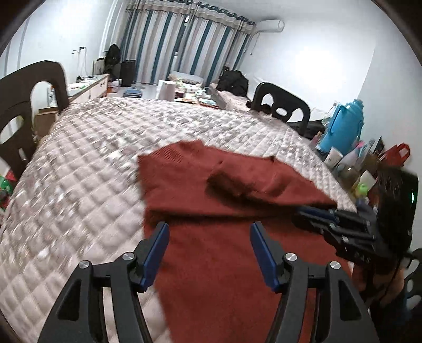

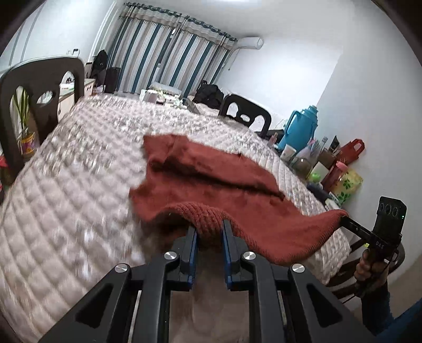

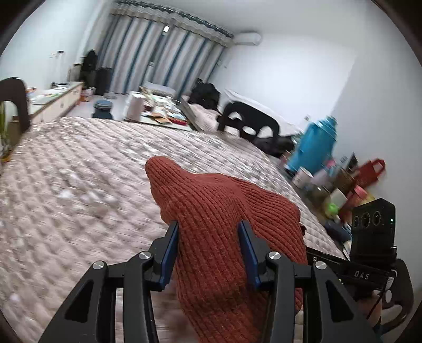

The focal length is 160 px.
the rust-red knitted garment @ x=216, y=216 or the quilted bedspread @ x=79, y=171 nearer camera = the rust-red knitted garment
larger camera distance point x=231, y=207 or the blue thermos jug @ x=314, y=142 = the blue thermos jug @ x=314, y=142
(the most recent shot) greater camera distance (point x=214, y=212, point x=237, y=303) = point x=214, y=212
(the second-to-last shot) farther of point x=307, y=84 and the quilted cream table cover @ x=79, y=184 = point x=307, y=84
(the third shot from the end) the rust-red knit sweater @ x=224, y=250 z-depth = 6.6 inches
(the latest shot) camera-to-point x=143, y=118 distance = 48.6 inches
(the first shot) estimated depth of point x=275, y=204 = 8.5 inches
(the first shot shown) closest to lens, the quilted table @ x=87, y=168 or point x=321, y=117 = the quilted table @ x=87, y=168
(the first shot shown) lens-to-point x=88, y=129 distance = 10.4 inches
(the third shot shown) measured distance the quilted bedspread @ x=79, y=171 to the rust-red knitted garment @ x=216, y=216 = 10.7 inches
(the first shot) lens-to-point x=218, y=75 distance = 139.3 inches
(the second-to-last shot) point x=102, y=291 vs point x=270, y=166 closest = point x=102, y=291
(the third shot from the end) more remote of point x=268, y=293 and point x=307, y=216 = point x=307, y=216
